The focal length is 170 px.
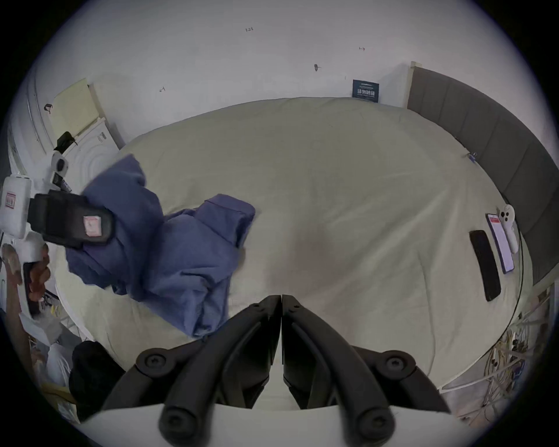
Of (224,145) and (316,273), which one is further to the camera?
(224,145)

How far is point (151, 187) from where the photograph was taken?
13.46 inches

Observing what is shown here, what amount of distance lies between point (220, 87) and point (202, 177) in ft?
2.73

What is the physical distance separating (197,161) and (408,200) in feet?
1.59

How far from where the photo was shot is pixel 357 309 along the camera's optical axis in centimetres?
16.4

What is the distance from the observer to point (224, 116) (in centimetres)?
62.6

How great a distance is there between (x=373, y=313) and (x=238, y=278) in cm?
17.3

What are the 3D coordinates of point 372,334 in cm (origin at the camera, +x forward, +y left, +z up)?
(14.4, -10.8, -12.8)

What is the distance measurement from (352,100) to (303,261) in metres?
0.91

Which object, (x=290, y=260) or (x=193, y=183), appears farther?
(x=193, y=183)

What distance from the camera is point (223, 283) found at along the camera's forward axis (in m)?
0.19

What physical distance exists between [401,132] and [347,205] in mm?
420

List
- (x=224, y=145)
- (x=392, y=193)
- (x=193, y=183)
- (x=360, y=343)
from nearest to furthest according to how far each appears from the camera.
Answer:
1. (x=360, y=343)
2. (x=392, y=193)
3. (x=193, y=183)
4. (x=224, y=145)

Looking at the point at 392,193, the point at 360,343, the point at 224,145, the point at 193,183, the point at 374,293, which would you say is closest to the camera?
the point at 360,343

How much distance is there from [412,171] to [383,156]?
3.04 inches

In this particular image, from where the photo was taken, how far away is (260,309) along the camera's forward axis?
8.2cm

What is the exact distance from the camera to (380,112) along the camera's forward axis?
518 mm

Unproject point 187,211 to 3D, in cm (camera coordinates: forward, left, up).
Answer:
(26.5, 16.5, 2.3)

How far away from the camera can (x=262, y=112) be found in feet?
1.90

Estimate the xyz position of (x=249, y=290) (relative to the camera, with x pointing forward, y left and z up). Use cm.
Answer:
(19.0, 3.7, -8.2)

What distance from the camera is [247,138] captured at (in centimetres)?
41.6

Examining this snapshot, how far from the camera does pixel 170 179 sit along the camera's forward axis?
13.63 inches

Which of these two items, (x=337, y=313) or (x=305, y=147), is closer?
(x=337, y=313)
